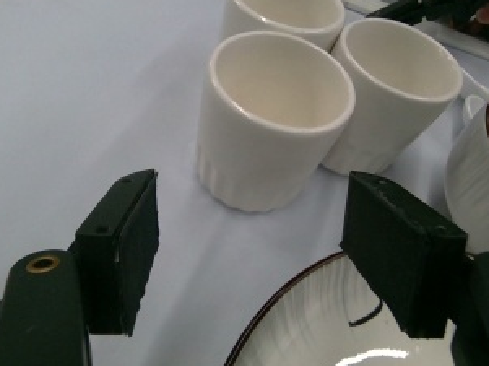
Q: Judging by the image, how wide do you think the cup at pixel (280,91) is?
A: About 0.055 meters.
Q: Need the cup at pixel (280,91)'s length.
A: About 0.084 meters.
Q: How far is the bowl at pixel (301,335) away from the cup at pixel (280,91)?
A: About 0.114 meters.
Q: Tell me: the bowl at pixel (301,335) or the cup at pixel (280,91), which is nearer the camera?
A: The bowl.
